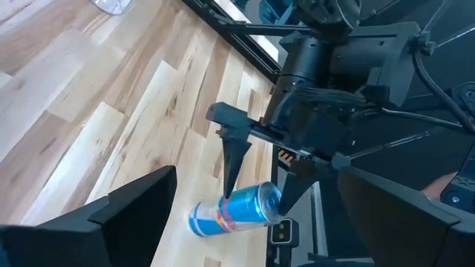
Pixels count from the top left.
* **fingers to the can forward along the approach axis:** 6 inches
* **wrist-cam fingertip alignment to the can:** left: 0 inches / down: 5 inches
